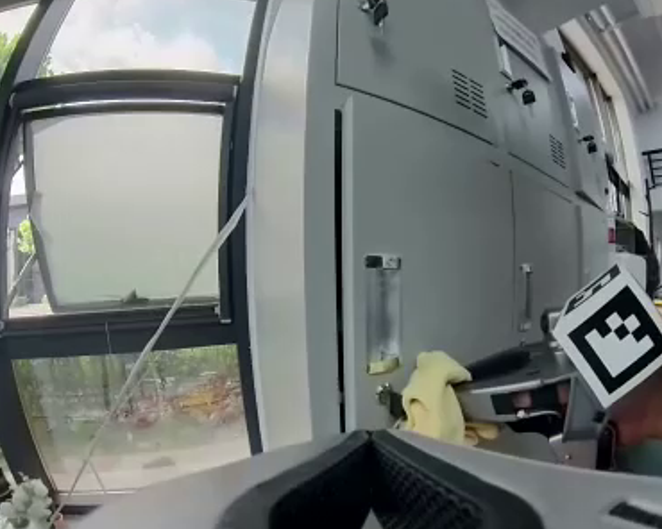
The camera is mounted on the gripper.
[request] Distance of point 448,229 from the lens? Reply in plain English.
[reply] The distance between the lens and point 448,229 is 29.3 cm.
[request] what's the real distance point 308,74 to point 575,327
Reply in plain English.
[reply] In the real scene, point 308,74 and point 575,327 are separated by 31.5 cm, point to point.
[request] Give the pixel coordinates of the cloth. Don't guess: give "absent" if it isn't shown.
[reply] 435,392
